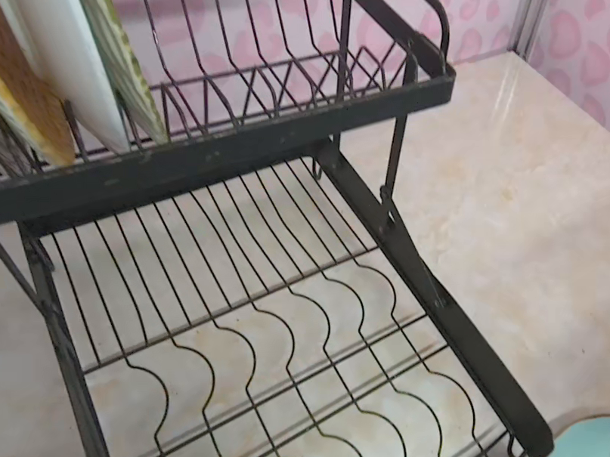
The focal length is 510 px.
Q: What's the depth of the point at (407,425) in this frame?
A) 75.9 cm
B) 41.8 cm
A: B)
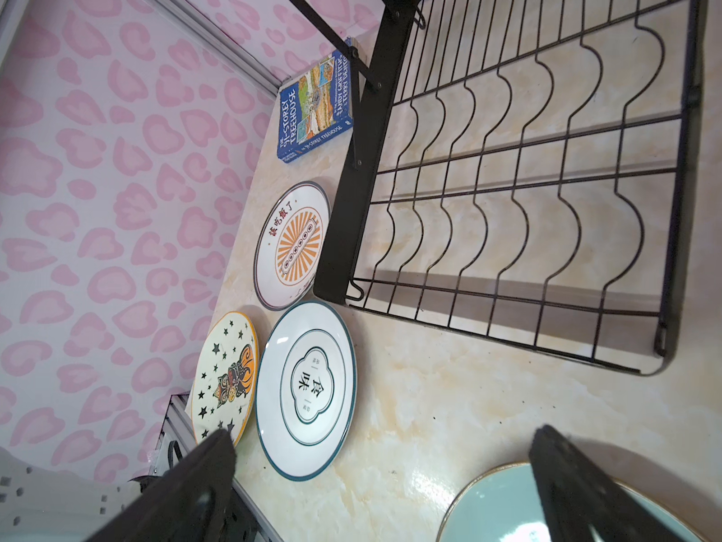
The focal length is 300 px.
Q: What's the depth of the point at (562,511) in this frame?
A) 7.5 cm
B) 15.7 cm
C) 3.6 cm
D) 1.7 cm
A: A)
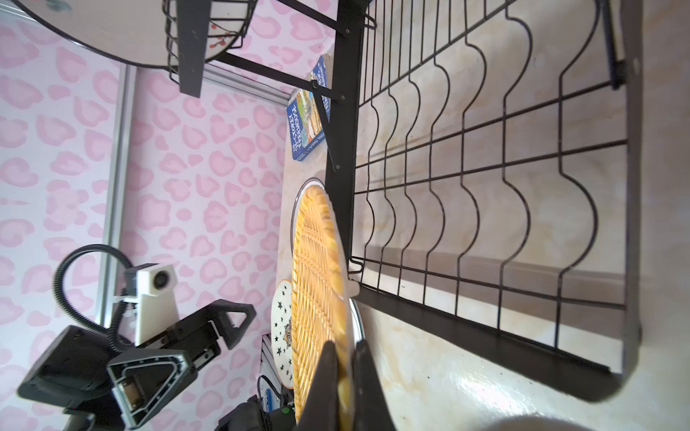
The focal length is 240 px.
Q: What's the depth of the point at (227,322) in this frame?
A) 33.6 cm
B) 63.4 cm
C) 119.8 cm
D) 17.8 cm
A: A)
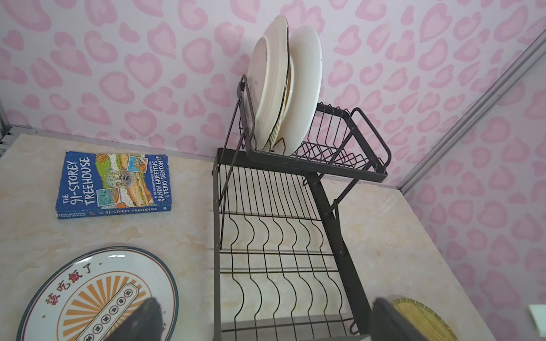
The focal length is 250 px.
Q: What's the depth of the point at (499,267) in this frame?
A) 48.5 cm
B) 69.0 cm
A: B)
